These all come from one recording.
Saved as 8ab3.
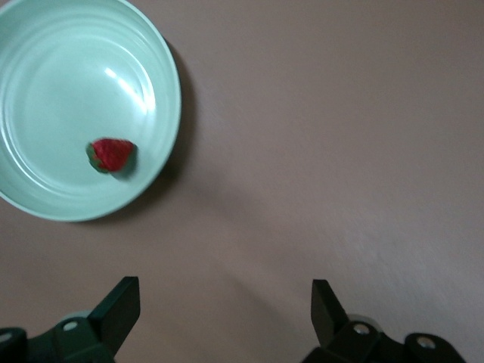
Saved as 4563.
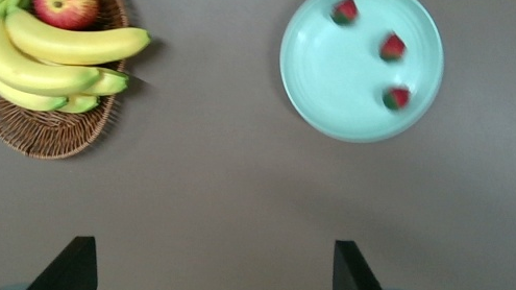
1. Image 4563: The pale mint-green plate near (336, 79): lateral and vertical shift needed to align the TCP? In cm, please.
13.5 cm right, then 6.9 cm up.
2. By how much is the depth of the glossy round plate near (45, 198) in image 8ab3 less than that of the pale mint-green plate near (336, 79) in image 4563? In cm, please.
27.2 cm.
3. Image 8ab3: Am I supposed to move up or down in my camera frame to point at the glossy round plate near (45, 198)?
Up.
